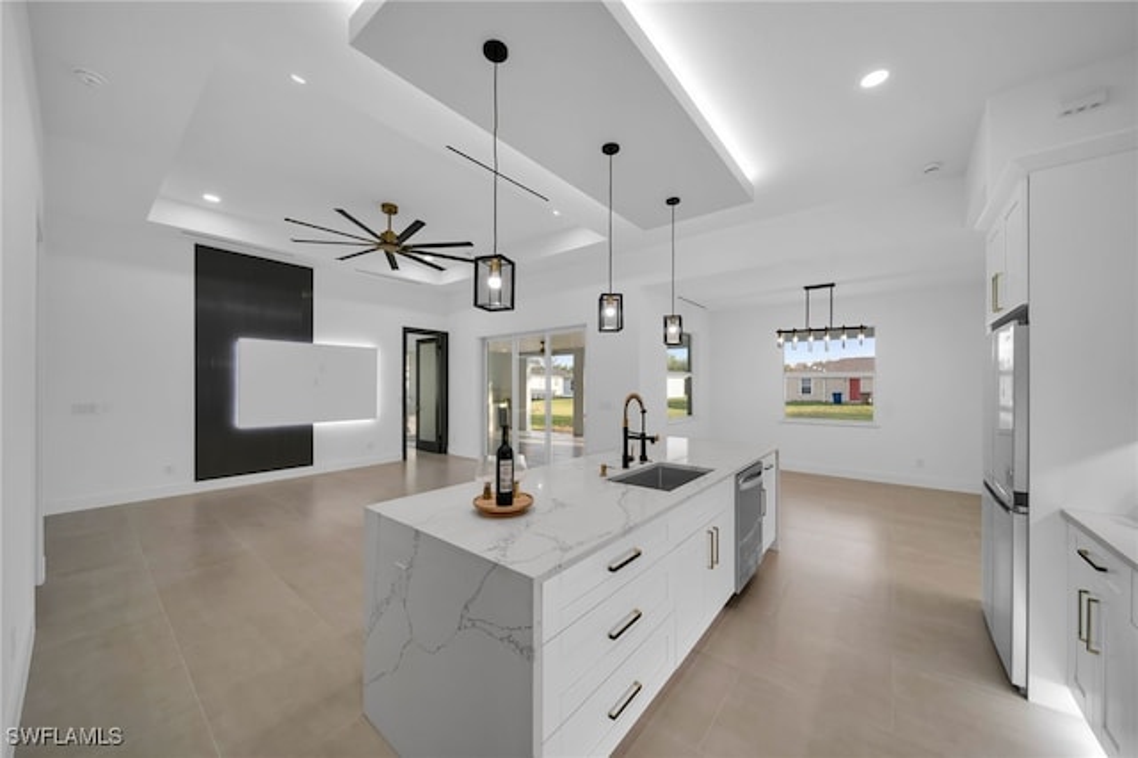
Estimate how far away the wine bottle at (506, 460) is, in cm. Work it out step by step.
Endpoints: (505, 424), (504, 506)
Physical size ≈ 32.5 cm
Size in the image = √((505 − 504)² + (506 − 424)²) = 82 px
Focal length ≈ 440 px
Distance from the camera = focal length × physical size / size in the image = 440 × 32.5 / 82 = 174.4 cm
